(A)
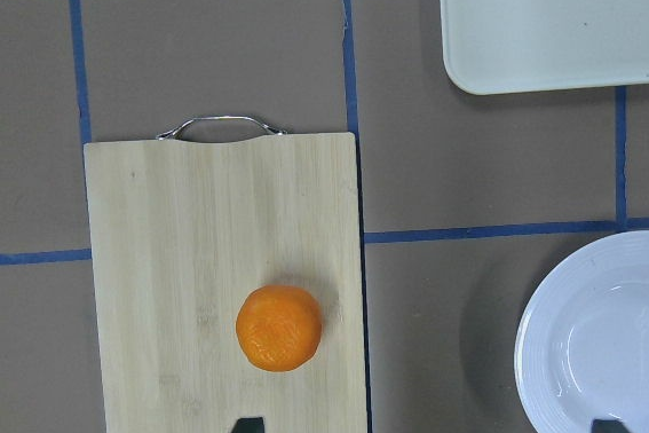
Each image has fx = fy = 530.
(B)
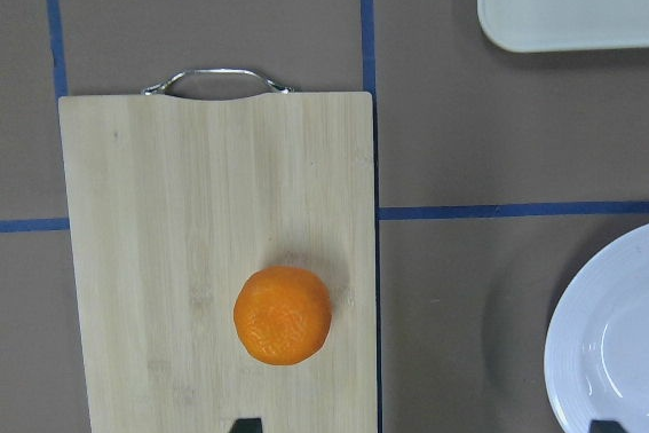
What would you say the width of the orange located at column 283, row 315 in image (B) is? 0.060 metres
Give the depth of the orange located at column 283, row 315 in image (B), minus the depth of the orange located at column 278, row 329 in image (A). -0.100 metres
